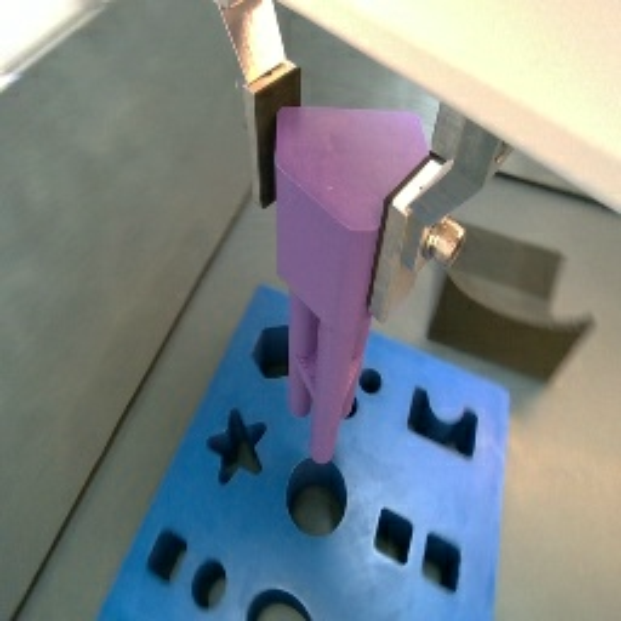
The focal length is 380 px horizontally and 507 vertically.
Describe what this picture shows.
A metal gripper holds a purple piece with peg-like legs above a blue board with variously shaped holes, including a star and circles, on a grey surface.
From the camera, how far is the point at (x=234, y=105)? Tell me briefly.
46.2 cm.
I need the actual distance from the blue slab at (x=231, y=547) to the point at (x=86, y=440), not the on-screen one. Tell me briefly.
That's roughly 15.4 cm.
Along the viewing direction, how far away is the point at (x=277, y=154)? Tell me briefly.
That's 13.8 cm.
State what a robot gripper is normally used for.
A robot gripper is normally used for grasping, holding and moving objects.
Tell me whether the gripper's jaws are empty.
No, the gripper's jaws are holding something.
